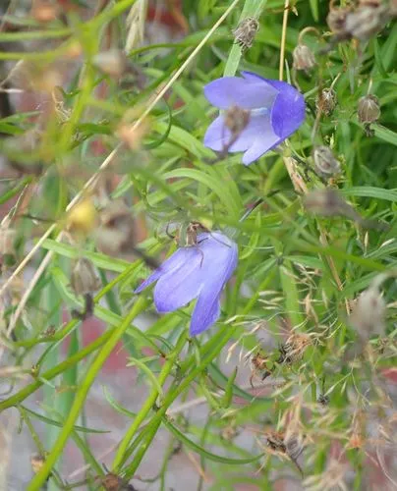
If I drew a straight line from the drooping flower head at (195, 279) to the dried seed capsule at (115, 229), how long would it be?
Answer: 6.8 cm
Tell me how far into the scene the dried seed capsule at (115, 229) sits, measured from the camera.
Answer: 20.5 cm
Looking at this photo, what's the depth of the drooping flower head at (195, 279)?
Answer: 27.1 cm
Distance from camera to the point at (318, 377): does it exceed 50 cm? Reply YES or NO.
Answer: NO
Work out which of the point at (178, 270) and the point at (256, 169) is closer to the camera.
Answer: The point at (178, 270)
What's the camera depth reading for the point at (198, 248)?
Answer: 27.1 cm
